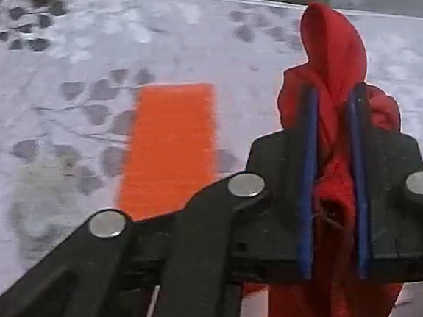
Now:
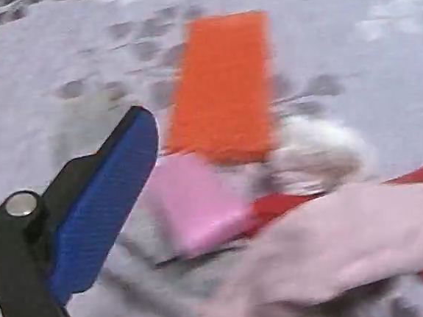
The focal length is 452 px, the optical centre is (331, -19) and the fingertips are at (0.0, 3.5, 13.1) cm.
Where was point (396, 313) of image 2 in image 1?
out of view
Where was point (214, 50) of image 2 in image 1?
[161, 121]
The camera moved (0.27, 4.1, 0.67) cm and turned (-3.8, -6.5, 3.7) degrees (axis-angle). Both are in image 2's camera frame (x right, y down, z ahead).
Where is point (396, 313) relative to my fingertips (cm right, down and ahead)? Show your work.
Match in image 1: out of view, so can't triangulate
Depth by eye: about 18.8 cm
Right of the camera: about 3.4 cm
Down from the camera: about 17.5 cm
Offset = (right, down, depth) - fingertips = (3.4, 17.5, 18.8) - (0.0, 3.5, 13.1) = (3.4, 14.0, 5.7) cm
Between the fingers? no
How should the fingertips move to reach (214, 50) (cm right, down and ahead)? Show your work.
Match in image 1: (161, 121)
Lens distortion: too large to triangulate
Depth by eye: about 32.3 cm
Right of the camera: about -8.6 cm
Down from the camera: about 5.1 cm
Offset = (right, down, depth) - fingertips = (-8.6, 5.1, 32.3) - (0.0, 3.5, 13.1) = (-8.6, 1.6, 19.2) cm
Between the fingers? no
